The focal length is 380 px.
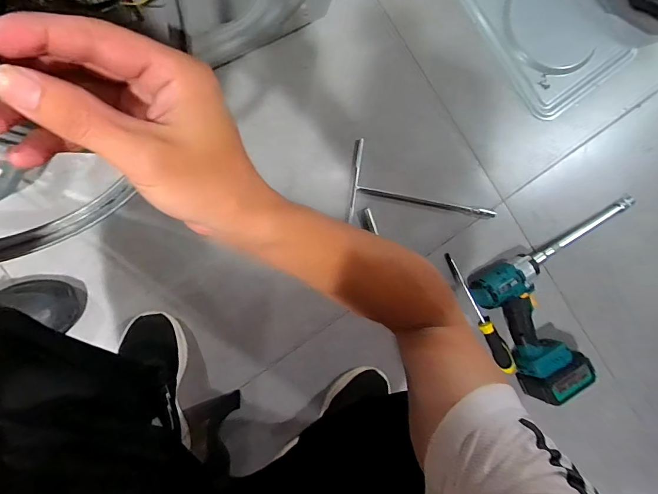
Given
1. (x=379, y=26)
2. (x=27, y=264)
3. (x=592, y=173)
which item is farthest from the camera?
(x=592, y=173)

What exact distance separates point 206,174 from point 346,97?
22.82 inches

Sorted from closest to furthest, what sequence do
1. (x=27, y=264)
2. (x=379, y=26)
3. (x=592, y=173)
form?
1. (x=27, y=264)
2. (x=379, y=26)
3. (x=592, y=173)

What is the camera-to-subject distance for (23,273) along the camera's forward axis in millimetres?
608

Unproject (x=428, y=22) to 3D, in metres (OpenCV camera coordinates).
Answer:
(0.188, -0.423, 0.713)

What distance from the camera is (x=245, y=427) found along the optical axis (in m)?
0.634

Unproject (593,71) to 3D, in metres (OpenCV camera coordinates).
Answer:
(0.531, -0.351, 0.759)

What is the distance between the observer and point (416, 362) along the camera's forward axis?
0.312 metres

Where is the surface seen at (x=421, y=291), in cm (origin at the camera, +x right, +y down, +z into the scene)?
(7.5, 3.6, 30.5)

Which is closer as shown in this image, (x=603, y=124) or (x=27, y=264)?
(x=27, y=264)

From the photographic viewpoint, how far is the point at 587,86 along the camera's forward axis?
0.766 m

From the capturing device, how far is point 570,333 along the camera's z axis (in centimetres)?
74.7

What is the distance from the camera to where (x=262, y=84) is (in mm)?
670

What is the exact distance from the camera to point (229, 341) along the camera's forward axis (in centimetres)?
65.4

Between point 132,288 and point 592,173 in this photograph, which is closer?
point 132,288

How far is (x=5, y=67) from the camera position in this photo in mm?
142

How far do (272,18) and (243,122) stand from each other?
16.0cm

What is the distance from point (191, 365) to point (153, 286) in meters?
0.150

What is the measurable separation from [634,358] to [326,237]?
0.783m

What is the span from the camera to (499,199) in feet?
2.341

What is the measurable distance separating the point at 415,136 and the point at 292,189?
248mm

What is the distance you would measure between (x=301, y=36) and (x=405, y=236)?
413 mm
